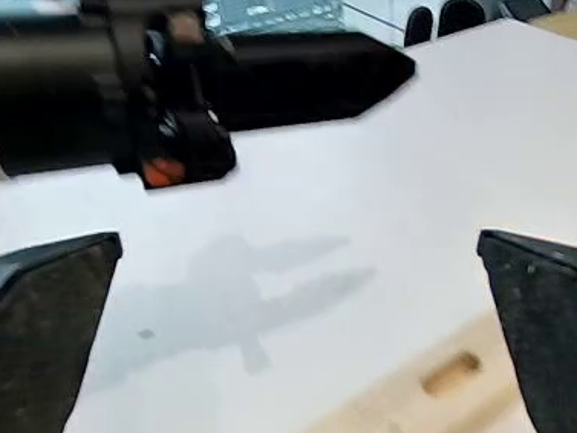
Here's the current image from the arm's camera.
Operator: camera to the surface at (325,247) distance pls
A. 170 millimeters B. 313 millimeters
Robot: B
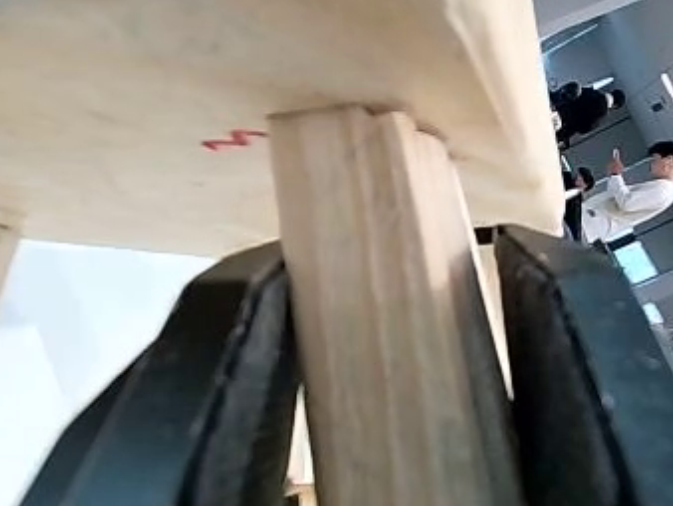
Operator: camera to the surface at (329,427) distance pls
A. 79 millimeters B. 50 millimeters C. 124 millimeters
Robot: A
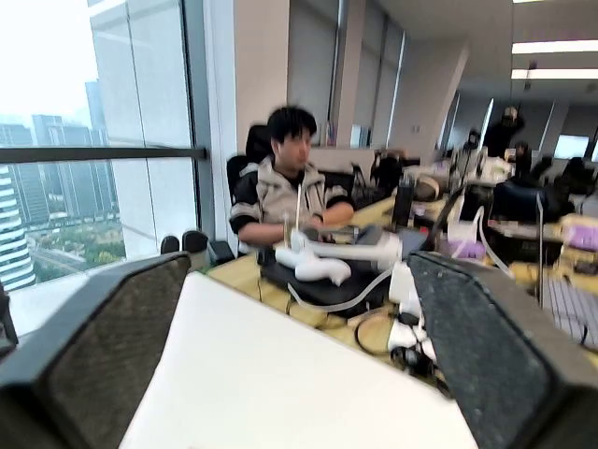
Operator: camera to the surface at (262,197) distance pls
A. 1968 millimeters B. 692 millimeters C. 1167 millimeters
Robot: C
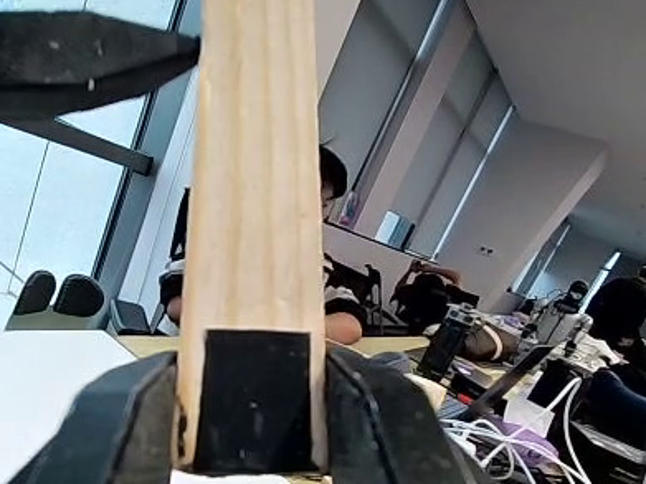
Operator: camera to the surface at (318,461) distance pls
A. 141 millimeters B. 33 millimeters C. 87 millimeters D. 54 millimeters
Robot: C
